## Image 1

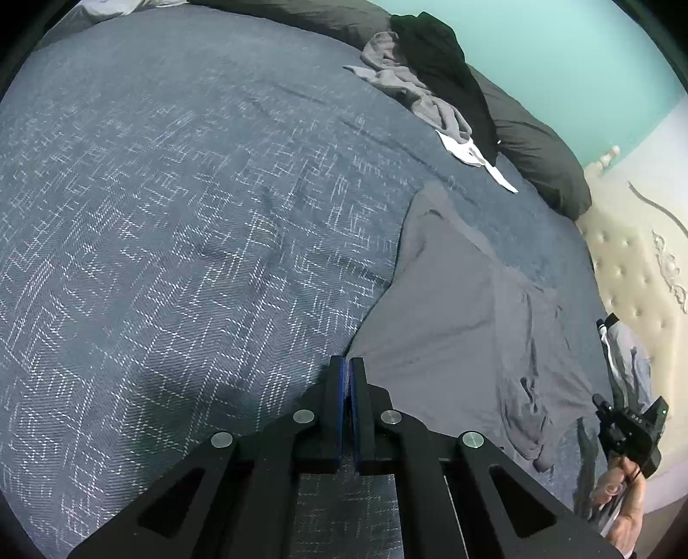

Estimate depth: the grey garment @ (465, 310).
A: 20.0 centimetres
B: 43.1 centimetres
A: 20.0 centimetres
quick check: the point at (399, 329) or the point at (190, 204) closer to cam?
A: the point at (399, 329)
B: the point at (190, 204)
B: the point at (190, 204)
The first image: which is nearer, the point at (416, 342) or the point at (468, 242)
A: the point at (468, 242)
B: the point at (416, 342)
B: the point at (416, 342)
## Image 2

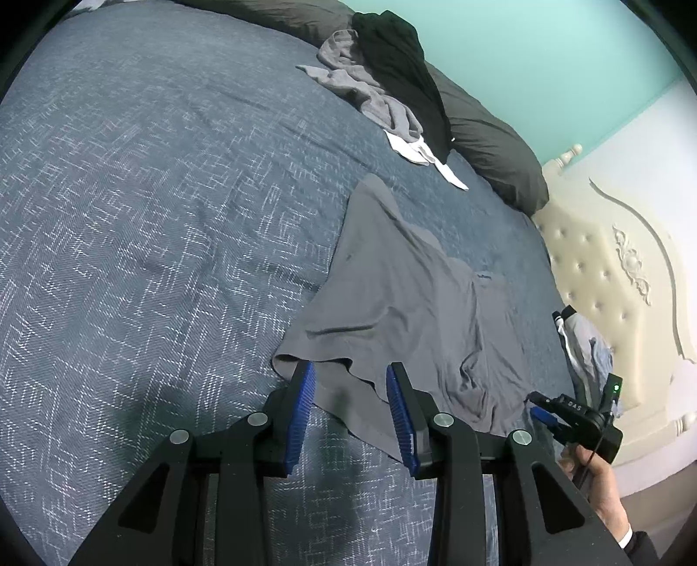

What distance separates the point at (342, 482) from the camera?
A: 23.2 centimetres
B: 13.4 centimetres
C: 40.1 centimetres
B: 13.4 centimetres
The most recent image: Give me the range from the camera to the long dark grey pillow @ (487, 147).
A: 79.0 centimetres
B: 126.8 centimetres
A: 79.0 centimetres
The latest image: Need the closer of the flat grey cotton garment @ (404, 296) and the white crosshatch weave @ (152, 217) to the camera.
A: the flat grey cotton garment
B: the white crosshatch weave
B: the white crosshatch weave
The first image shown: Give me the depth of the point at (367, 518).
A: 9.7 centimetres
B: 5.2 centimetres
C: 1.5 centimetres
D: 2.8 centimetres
A: 9.7 centimetres
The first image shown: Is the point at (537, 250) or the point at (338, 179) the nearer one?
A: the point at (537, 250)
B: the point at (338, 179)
B: the point at (338, 179)
